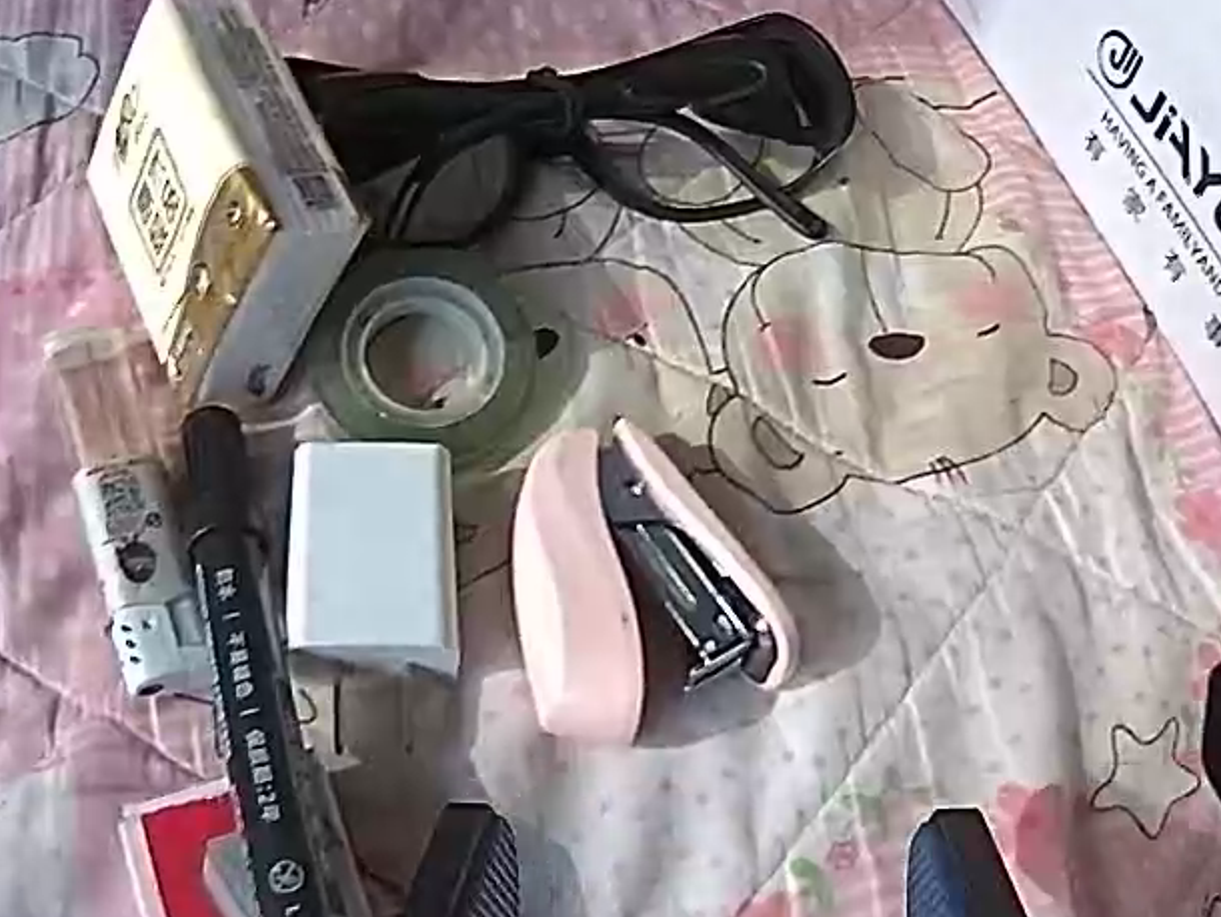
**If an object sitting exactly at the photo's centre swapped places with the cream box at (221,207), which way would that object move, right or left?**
left

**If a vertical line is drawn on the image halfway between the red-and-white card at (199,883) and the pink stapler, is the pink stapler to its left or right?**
right

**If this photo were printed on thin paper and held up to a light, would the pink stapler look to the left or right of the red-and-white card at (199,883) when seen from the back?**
left

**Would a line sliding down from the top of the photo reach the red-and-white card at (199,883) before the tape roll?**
no

